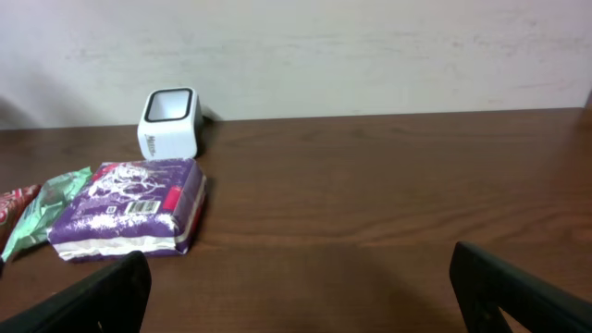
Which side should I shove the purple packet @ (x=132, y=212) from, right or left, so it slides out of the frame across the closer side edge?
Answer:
right
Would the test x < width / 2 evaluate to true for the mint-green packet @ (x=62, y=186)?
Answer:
yes
